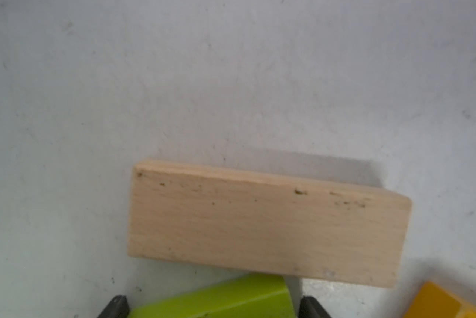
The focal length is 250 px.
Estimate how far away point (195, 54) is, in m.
0.081
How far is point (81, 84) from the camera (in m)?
0.083
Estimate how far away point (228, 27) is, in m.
0.080
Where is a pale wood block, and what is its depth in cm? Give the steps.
Pixel: (218, 217)
Edges: (131, 206), (403, 240)
Apparent size = √((403 - 131)² + (240 - 206)²) = 274 px
Actual size ≈ 8.6 cm
Distance from the camera = focal length · actual size / apparent size = 250 · 8.6 / 274 = 7.8 cm
